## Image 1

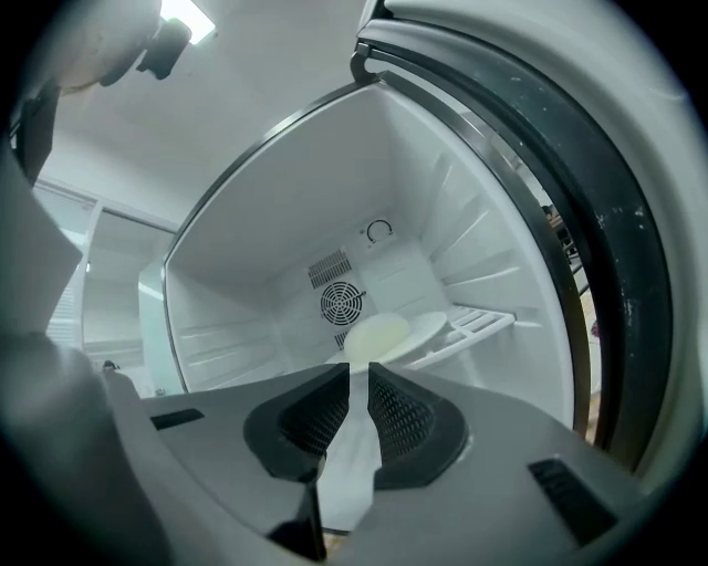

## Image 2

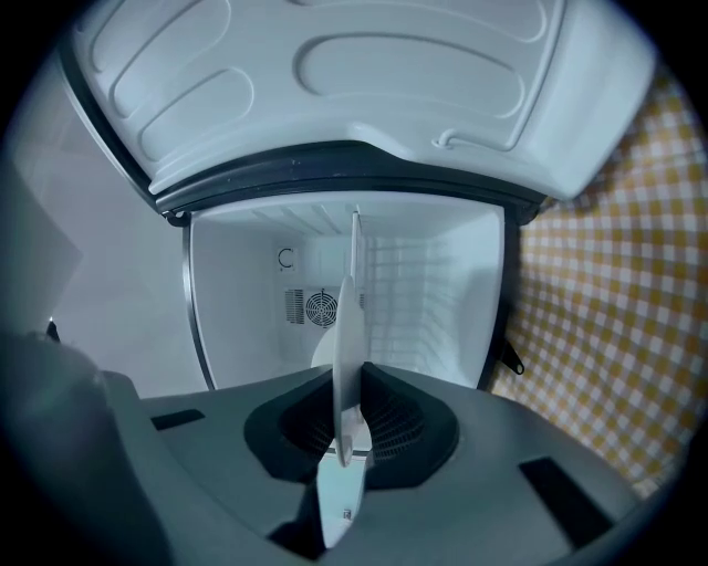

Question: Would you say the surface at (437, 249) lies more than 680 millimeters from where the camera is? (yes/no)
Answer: no

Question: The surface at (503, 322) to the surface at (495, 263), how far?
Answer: 75 millimeters

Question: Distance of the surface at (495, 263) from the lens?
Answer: 164 millimeters

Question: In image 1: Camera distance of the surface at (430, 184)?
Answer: 132 millimeters

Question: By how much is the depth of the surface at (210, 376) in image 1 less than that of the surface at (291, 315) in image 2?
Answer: 227 millimeters

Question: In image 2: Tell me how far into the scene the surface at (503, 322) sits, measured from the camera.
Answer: 167 millimeters

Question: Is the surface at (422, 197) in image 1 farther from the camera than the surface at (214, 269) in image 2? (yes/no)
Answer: no

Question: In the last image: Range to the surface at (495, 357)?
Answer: 174 millimeters

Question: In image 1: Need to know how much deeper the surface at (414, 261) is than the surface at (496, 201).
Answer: 206 millimeters

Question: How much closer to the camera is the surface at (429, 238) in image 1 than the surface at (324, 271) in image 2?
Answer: 174 millimeters

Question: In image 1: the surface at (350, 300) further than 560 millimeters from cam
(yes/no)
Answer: no

